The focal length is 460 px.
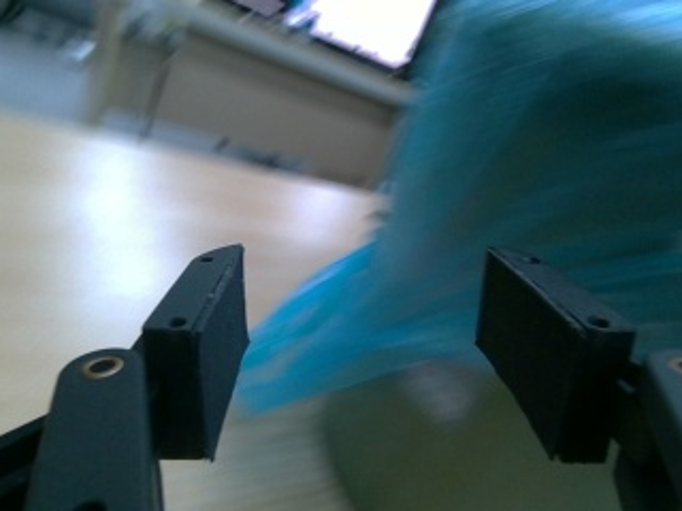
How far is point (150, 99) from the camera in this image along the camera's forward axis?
146.7 centimetres

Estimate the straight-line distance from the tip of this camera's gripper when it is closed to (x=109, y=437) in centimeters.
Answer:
6.9

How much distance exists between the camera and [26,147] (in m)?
0.361

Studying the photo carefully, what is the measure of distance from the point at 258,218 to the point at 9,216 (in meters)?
0.203

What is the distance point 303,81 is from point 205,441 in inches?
69.26

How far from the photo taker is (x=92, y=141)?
421 mm

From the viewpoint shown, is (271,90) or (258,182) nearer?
(258,182)

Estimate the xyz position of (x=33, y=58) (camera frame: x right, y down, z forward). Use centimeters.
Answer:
(-181.4, -116.2, 263.5)

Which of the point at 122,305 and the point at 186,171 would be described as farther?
the point at 186,171

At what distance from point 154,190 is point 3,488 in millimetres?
365

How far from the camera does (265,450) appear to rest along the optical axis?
21.1cm

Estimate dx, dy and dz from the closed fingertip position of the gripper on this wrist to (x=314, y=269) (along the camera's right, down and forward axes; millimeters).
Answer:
(-28, 4, 276)

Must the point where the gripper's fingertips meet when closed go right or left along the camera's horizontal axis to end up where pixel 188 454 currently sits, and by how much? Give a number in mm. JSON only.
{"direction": "left", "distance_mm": 32}

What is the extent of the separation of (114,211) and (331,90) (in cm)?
156.2

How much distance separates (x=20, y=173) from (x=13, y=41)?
328.6cm

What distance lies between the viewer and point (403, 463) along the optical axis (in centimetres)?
19.0

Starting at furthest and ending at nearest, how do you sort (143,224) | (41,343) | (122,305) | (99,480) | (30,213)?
(143,224), (30,213), (122,305), (41,343), (99,480)

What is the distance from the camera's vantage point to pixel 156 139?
2352 millimetres

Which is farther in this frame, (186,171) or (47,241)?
(186,171)

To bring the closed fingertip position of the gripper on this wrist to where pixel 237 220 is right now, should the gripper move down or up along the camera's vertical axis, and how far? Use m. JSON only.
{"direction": "up", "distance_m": 0.039}

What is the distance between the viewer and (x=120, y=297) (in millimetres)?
258

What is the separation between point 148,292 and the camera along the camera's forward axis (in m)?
0.272

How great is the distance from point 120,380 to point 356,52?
2.272 metres

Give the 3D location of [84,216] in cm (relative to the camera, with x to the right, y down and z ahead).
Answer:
(-17.8, -2.7, 31.2)

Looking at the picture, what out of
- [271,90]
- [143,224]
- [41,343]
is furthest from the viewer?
[271,90]

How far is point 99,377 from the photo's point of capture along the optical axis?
0.208 ft

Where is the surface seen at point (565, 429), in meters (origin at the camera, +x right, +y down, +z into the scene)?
(0.037, 0.028, 0.077)
